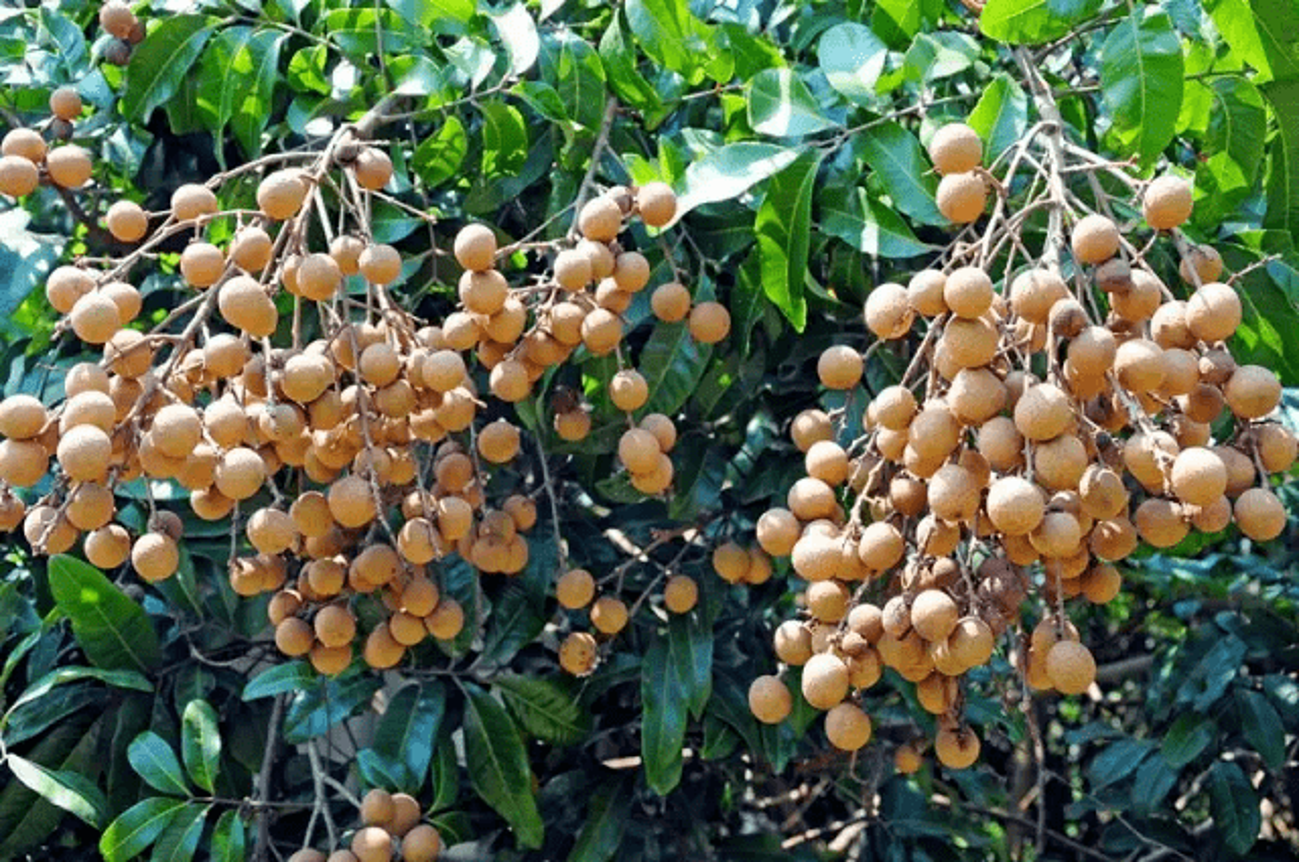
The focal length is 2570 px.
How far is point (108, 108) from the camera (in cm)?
151.1
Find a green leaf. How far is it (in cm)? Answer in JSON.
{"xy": [788, 238], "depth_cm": 131.1}
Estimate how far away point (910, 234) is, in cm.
131.8
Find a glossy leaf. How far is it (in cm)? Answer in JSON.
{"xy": [500, 765], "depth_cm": 148.0}
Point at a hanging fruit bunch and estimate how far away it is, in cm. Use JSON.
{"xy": [1017, 443], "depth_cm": 110.3}
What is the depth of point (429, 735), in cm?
147.7
